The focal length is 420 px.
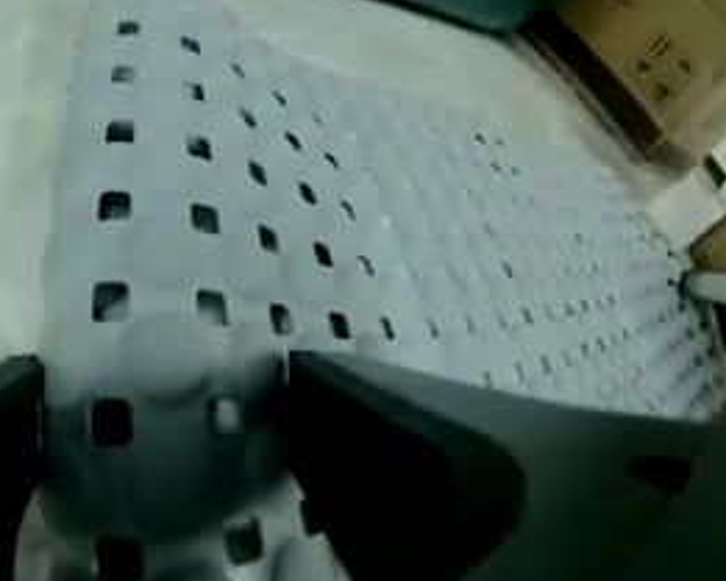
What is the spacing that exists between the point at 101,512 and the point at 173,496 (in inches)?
0.71

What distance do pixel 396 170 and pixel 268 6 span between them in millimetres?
178

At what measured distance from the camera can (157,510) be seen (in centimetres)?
9.8

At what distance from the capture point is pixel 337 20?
313 millimetres

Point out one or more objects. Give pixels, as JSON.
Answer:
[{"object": "mat", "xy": [162, 546]}]

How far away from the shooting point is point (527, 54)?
2.282 ft

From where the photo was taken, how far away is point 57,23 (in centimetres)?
13.8

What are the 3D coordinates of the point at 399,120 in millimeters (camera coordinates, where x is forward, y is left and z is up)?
(224, -23, 87)

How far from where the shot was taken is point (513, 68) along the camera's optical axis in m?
0.571

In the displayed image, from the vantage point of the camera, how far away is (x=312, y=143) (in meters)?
0.166

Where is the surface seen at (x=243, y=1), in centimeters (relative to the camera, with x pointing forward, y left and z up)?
(24.5, 6.9, 20.2)

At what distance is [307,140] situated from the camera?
164 mm

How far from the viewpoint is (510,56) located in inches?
23.52
